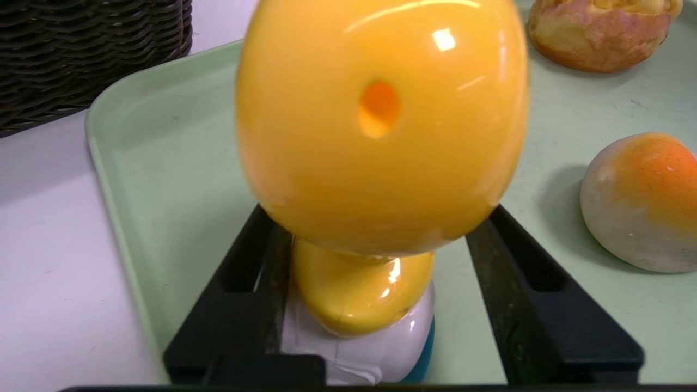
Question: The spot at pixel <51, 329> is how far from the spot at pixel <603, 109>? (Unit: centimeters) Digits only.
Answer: 28.2

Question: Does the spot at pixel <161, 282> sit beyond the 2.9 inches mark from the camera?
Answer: yes

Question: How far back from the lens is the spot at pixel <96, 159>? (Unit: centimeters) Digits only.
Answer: 15.9

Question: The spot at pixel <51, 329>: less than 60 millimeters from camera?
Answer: no

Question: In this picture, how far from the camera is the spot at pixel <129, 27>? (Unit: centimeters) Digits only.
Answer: 16.7

